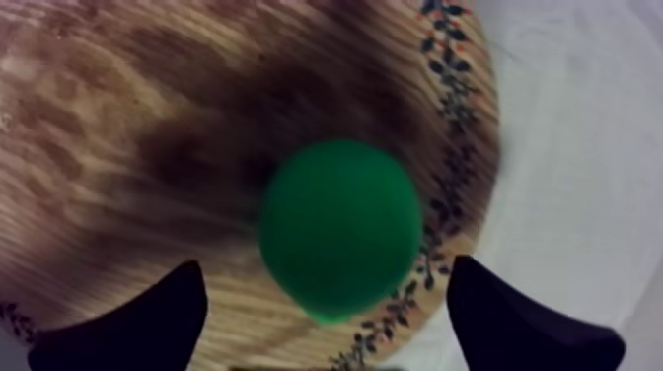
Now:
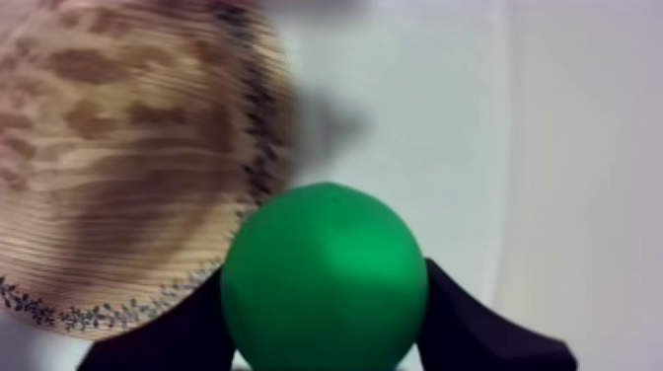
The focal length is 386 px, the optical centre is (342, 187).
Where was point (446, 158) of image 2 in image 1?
[589, 306]
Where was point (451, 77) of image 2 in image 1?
[638, 224]
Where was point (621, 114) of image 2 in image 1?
out of view
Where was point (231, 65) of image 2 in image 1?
[430, 152]
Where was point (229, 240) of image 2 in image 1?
[332, 358]
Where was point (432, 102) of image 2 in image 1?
[610, 248]
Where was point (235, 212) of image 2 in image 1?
[353, 333]
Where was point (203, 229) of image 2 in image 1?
[304, 339]
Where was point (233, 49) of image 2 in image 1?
[441, 129]
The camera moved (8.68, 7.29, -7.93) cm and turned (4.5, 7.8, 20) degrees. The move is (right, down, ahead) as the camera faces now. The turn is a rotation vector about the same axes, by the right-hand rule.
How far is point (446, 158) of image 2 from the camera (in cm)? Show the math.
Match in image 1: (589, 306)
Lens distortion: too large to triangulate
Estimated depth ≈ 34.3 cm
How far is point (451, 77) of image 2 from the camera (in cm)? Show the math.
Match in image 1: (638, 224)
Lens distortion: too large to triangulate
Estimated depth ≈ 32.4 cm
